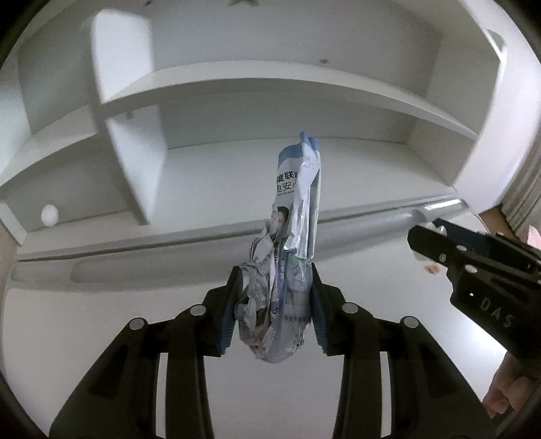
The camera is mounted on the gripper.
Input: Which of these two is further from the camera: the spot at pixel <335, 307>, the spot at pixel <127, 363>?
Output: The spot at pixel <335, 307>.
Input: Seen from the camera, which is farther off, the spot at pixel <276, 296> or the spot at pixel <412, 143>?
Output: The spot at pixel <412, 143>.
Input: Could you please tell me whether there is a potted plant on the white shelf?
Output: No, there isn't.
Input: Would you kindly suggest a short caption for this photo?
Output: Gripper holding a crumpled wrapper by white shelves
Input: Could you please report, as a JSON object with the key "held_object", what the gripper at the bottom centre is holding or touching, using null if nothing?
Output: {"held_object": "crumpled silvery printed wrapper"}
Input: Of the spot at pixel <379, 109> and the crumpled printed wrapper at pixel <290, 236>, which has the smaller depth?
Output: The crumpled printed wrapper at pixel <290, 236>.
